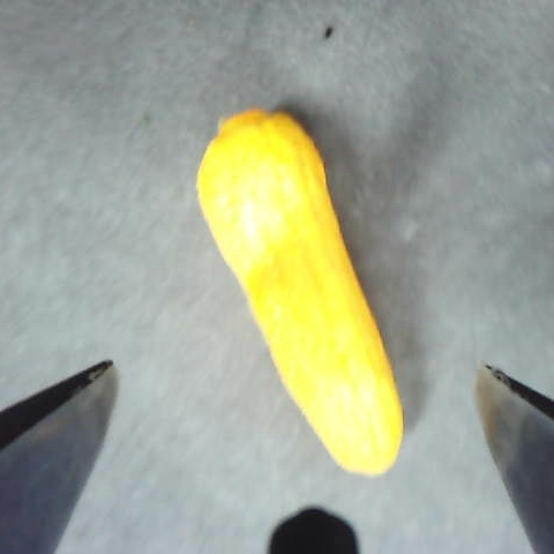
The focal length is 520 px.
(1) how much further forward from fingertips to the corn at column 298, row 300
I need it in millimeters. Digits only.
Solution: 43
